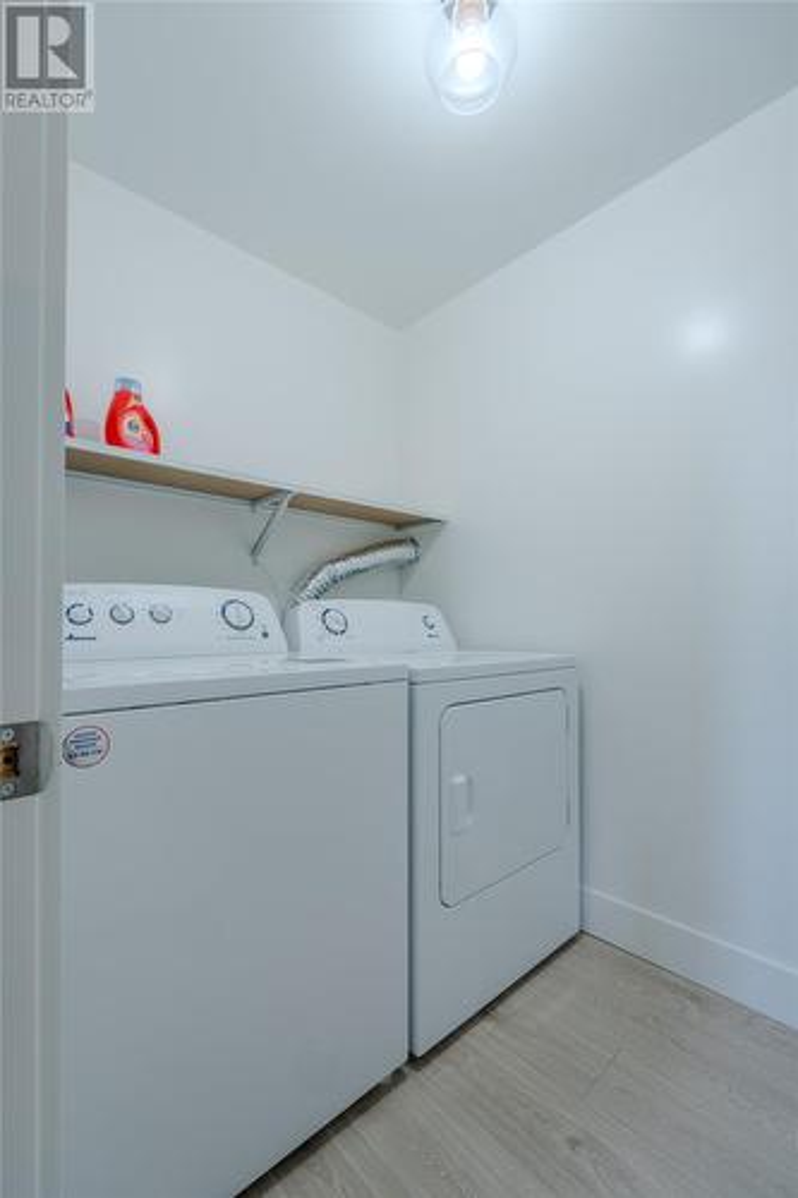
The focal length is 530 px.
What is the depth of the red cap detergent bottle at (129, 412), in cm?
152.7
